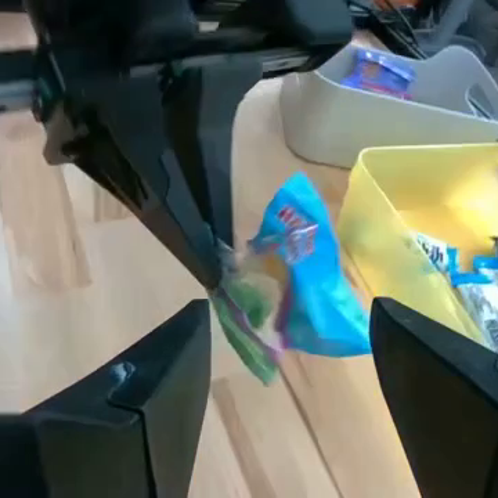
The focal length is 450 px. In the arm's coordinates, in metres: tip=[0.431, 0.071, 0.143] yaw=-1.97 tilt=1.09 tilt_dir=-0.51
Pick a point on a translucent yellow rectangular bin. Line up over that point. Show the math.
Translucent yellow rectangular bin: at (458, 192)
Where the gripper would land: (215, 482)
Gap right in the picture ~ 0.207 m
Gap up in the picture ~ 0.250 m
Picture right, in the arm's axes = (cos(yaw), sin(yaw)) = (cos(-1.97), sin(-1.97)) = (-0.389, -0.921)
Picture up, in the arm's axes = (-sin(yaw), cos(yaw)) = (0.921, -0.389)
Move = gap right * picture right + gap up * picture up = 0.207 * (-0.389, -0.921) + 0.250 * (0.921, -0.389) = (0.150, -0.288) m
Target = tip + move = (0.431, 0.071) + (0.150, -0.288) = (0.581, -0.217) m
Distance to move = sqrt(0.150**2 + (-0.288)**2) = 0.325 m
Lined up before moving (within 0.02 m)? 0.325 >= 0.02, so no
